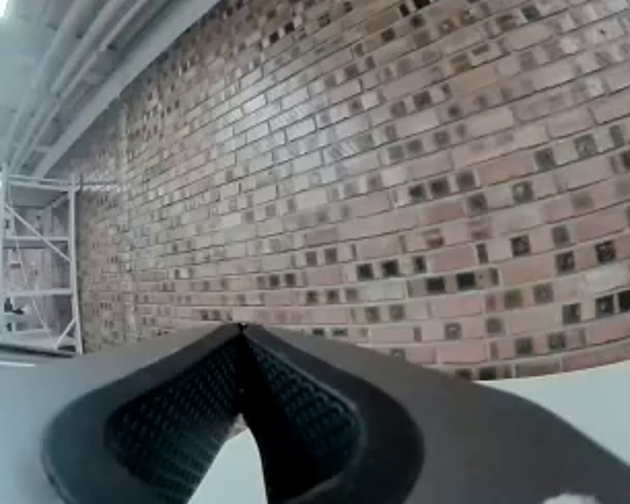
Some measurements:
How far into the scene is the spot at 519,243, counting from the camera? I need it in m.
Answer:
0.715m or so.
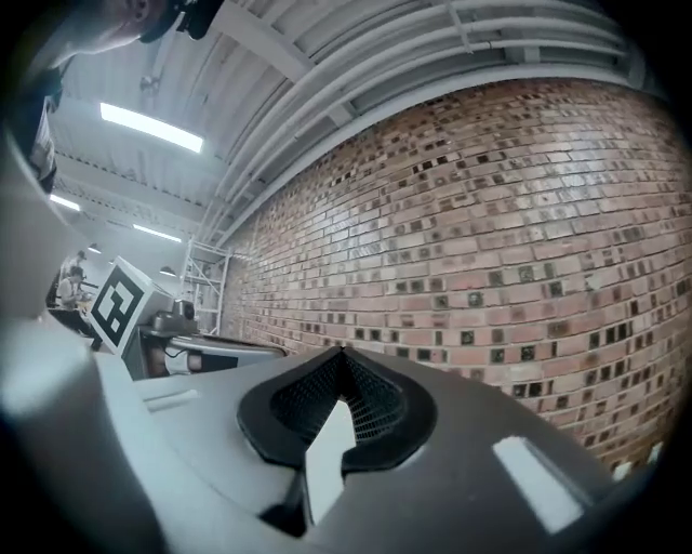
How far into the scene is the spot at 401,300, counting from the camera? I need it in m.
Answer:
0.586m or so.
